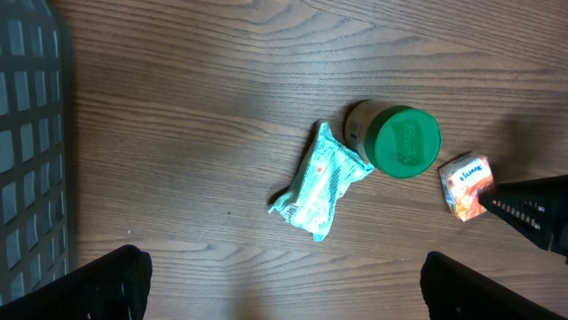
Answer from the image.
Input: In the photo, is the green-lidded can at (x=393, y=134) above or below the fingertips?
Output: Above.
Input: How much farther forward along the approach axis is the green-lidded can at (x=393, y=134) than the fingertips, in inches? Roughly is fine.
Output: 7
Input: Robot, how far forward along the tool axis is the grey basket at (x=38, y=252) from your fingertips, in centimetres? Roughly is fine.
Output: 10
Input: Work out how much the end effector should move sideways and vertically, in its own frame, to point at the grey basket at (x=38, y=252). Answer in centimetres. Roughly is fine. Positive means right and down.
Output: (-20, 10)
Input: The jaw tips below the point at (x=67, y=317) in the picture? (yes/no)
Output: No.
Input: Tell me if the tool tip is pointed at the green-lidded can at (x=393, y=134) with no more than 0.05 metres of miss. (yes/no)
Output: No.
